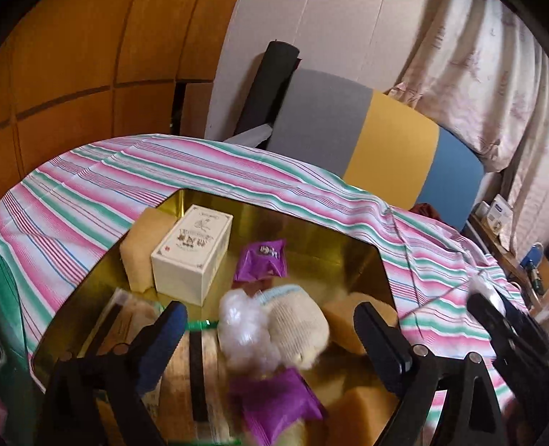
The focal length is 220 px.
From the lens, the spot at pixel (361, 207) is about 438 mm away.
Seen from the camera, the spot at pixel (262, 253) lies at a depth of 233 mm.
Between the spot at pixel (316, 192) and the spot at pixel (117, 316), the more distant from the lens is the spot at pixel (316, 192).
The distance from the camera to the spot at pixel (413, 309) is 253 mm.
